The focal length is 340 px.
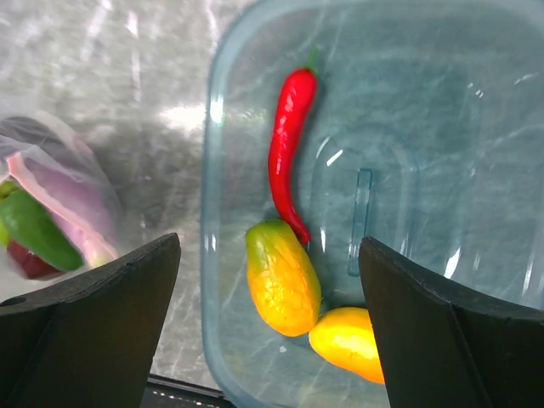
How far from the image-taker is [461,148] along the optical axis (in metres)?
0.289

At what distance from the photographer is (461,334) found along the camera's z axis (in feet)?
0.215

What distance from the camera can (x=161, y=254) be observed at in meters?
0.128

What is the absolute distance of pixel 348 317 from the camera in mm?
305

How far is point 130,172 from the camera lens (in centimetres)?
38.2

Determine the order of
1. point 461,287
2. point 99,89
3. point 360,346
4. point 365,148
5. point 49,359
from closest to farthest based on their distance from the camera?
point 49,359, point 461,287, point 360,346, point 365,148, point 99,89

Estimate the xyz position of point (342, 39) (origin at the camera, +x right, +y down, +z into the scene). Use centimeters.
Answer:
(5.7, -14.6, 29.8)

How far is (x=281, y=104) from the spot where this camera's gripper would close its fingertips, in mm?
178

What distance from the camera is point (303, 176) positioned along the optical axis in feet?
1.082

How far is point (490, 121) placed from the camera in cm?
27.9

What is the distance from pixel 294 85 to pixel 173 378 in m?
0.380

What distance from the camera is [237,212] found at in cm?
35.6

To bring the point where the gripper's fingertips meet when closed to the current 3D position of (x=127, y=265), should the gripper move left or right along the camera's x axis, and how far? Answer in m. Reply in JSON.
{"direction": "left", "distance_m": 0.042}

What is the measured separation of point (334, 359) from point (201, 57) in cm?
32.0

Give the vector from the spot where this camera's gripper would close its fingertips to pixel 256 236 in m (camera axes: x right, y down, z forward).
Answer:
(-0.015, 0.013, 0.153)

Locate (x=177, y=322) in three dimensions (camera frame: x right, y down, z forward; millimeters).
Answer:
(-123, 146, 403)

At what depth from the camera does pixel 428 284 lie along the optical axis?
90 mm

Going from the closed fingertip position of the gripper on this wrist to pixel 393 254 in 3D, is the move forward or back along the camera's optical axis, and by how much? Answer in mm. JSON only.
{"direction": "back", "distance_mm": 32}

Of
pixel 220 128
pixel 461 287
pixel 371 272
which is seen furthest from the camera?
pixel 220 128

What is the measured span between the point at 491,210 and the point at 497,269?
0.054m

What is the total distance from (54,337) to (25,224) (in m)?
0.290

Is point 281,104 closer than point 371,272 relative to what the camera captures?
No

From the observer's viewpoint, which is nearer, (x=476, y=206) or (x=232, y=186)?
(x=476, y=206)

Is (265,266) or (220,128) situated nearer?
(265,266)

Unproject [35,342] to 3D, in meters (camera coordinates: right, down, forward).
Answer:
(-0.047, 0.027, 0.064)

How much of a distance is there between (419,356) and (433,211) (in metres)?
0.244
